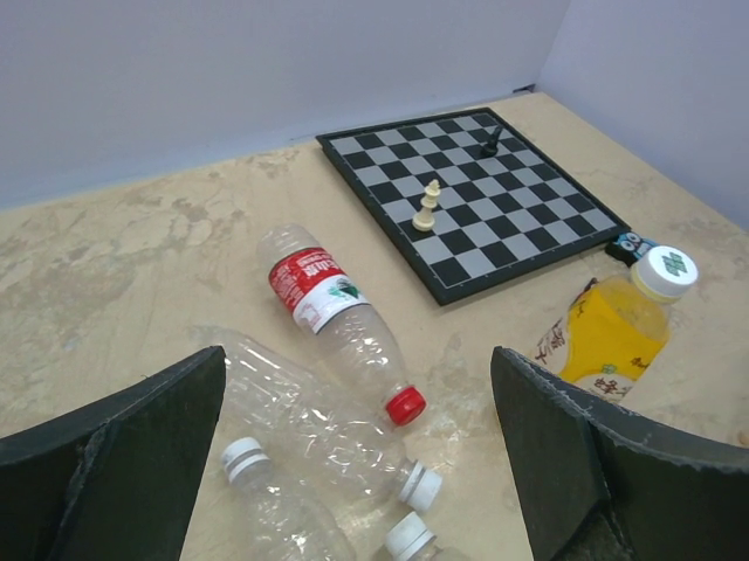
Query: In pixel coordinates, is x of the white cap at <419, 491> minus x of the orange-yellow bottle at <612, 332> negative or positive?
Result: negative
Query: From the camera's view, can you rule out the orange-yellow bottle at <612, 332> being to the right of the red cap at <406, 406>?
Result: no
